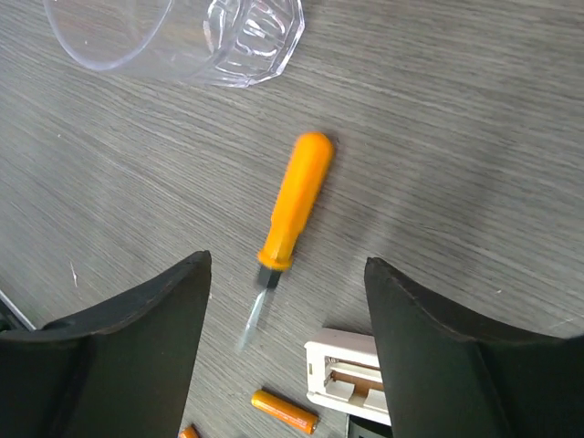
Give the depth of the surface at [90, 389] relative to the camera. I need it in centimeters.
About 6.3 cm from the camera.
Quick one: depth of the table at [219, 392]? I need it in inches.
Maybe 9.9 in.
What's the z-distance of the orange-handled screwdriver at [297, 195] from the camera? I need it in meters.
It's about 0.180 m away.
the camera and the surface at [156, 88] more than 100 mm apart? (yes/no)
yes
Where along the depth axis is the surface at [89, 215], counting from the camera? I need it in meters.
I'd estimate 0.300 m.
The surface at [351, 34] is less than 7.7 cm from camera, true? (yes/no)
no
